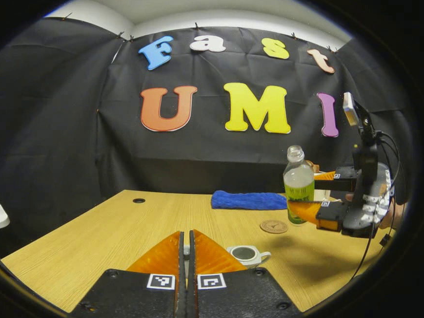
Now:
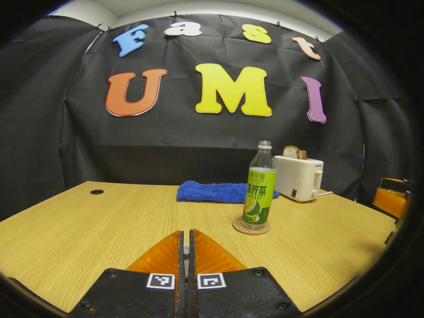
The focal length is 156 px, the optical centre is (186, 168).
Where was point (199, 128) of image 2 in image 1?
[229, 145]
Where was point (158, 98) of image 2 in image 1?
[191, 115]
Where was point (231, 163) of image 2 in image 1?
[255, 176]
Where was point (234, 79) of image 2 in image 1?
[258, 98]
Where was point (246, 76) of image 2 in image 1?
[269, 95]
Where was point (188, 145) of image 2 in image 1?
[219, 160]
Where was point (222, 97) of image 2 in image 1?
[248, 116]
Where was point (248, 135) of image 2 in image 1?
[271, 150]
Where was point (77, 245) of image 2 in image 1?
[143, 248]
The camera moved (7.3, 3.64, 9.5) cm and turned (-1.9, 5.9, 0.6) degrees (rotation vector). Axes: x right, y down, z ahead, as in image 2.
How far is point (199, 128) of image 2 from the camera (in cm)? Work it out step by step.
Match in image 1: (229, 145)
Lens distortion: too large to triangulate
Depth by eye ≈ 62.2 cm
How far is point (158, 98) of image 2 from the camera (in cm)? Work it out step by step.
Match in image 1: (191, 115)
Lens distortion: too large to triangulate
Depth by eye ≈ 62.5 cm
